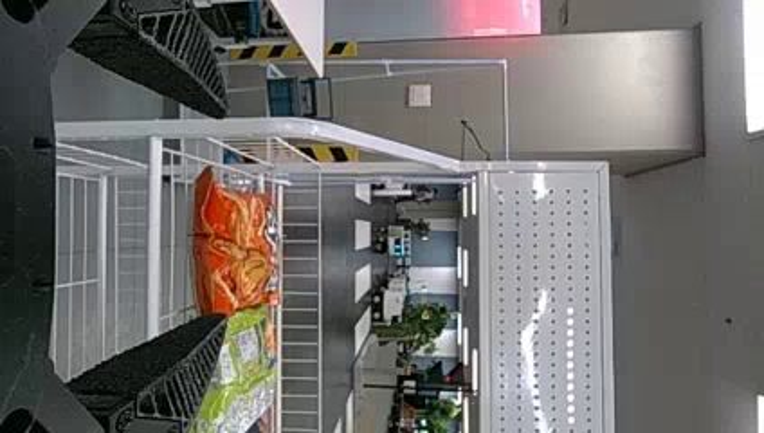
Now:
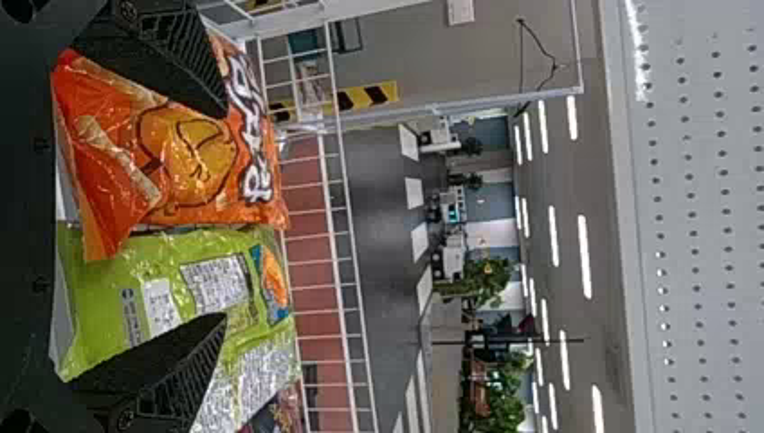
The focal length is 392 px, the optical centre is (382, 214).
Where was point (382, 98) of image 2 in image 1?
[344, 157]
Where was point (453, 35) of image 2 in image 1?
[410, 115]
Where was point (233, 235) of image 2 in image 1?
[252, 313]
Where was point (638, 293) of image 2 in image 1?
[488, 364]
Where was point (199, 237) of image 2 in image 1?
[238, 317]
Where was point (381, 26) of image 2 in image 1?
[350, 97]
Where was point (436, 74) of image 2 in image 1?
hidden
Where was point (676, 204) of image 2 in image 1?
[511, 314]
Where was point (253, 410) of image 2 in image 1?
[252, 422]
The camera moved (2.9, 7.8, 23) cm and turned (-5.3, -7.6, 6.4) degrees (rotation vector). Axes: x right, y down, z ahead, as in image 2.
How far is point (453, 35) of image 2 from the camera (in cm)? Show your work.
In image 1: (410, 115)
Lens distortion: small
Without the rotation = (410, 115) rotated by (5.3, 7.6, -6.4) degrees = (451, 68)
Shift in y = 68 - 35 = 33 px
Pixels from centre = 68 - 214 = -146 px
Depth = (focal length × move down - pixels from centre × move ahead) / shift = (392 × 7.8 - (-146) × 23) / 33 = (3057.6 - (-3358)) / 33 = 6415.6 / 33 = 194.4 cm
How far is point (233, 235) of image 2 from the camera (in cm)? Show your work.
In image 1: (252, 313)
Lens distortion: small
Without the rotation = (252, 313) rotated by (5.3, 7.6, -6.4) degrees = (319, 283)
Shift in x = 319 - 233 = 86 px
Pixels from centre = 319 - 382 = -63 px
Depth = (focal length × move right - pixels from centre × move ahead) / shift = (392 × 2.9 - (-63) × 23) / 86 = (1136.8 - (-1449)) / 86 = 2585.8 / 86 = 30.1 cm
